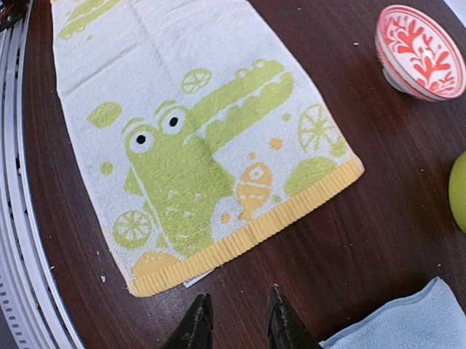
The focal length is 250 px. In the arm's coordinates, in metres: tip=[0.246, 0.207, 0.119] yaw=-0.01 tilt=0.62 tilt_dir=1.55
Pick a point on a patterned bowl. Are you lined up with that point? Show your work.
Patterned bowl: pixel (421, 59)
Spot straight below the gripper: (240, 264)
Error right in the image ~ 0.218 m
Error up in the image ~ 0.203 m
Image right, in the arm's axes = (cos(yaw), sin(yaw)) = (cos(-0.01), sin(-0.01)) = (1.000, -0.010)
Image up, in the arm's axes = (-sin(yaw), cos(yaw)) = (0.010, 1.000)
Move = error right * image right + error up * image up = 0.218 * (1.000, -0.010) + 0.203 * (0.010, 1.000) = (0.220, 0.201) m
New position = tip + move = (0.246, 0.207) + (0.220, 0.201) = (0.466, 0.408) m
Distance to move = sqrt(0.220**2 + 0.201**2) = 0.298 m
Lined up (within 0.02 m)? 0.298 >= 0.02, so no
